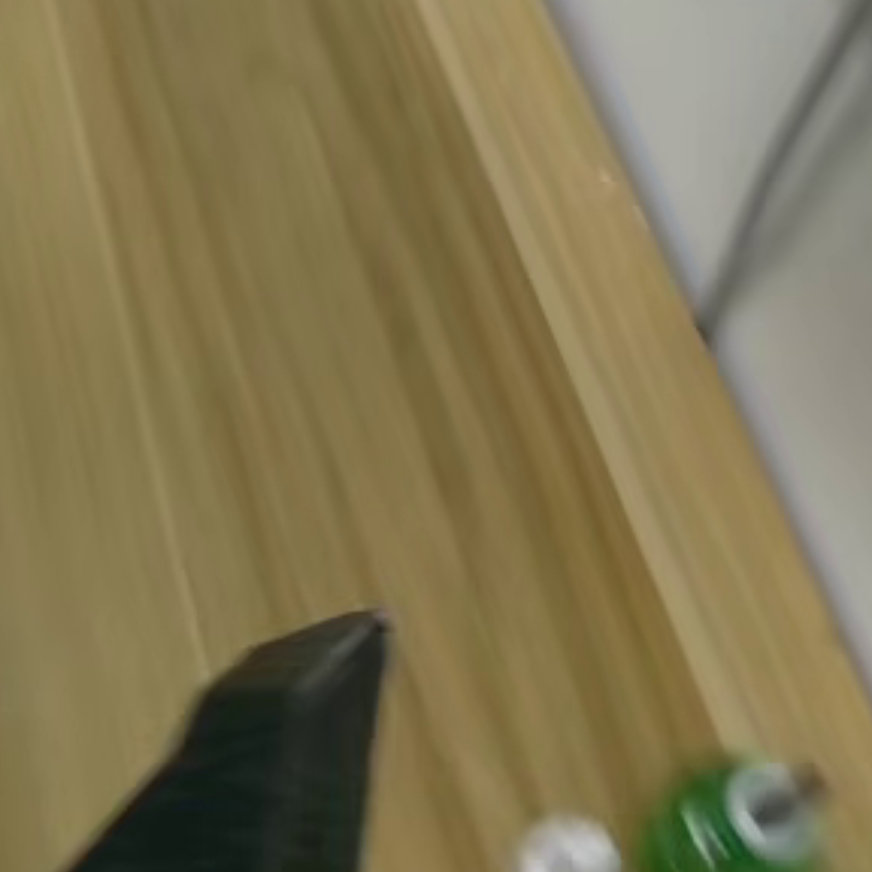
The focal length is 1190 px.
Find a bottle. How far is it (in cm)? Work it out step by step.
Pixel: (728, 843)
Endpoints: (643, 844), (819, 844)
Size in pixels = 819 − 643 = 176 px
Real size ≈ 4.8 cm
Depth = focal length × real size ÷ size in pixels = 1190 × 4.8 ÷ 176 = 32.5 cm
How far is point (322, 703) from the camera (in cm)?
8.1
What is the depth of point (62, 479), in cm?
34.9
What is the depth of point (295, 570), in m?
0.352
